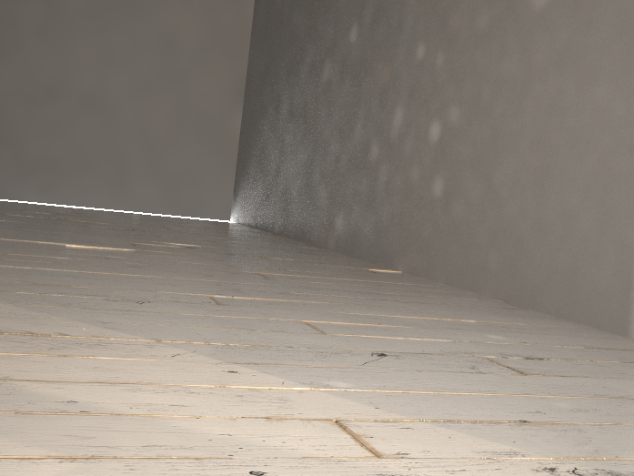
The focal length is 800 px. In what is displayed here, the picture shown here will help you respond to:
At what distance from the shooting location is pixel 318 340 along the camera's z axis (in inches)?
69.9

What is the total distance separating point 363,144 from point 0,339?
2977 millimetres

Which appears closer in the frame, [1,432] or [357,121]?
[1,432]

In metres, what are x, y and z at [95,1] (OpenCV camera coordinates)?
(-1.69, -1.81, 5.95)

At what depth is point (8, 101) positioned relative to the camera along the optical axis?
5794mm

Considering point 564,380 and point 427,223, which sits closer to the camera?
point 564,380

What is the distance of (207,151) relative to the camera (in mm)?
6380

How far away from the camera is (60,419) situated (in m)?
1.02

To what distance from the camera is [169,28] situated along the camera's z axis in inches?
243

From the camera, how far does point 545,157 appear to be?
9.19 feet

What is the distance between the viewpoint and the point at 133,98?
612 cm

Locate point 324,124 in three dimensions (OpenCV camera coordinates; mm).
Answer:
(44, -672, 4729)

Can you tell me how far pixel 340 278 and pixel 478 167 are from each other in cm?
69

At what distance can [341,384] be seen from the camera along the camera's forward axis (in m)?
1.40

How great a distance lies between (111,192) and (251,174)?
111cm

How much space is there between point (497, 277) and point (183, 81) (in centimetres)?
391

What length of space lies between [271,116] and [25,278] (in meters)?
3.70

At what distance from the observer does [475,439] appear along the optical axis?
3.88 ft

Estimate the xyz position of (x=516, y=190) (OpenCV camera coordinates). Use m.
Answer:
(0.71, -0.17, 2.94)

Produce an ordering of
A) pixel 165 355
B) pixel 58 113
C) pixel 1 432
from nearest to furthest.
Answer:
pixel 1 432, pixel 165 355, pixel 58 113

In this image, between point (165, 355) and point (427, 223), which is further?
point (427, 223)

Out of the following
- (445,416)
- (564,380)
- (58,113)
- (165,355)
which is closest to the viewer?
(445,416)

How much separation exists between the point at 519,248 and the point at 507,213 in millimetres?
153
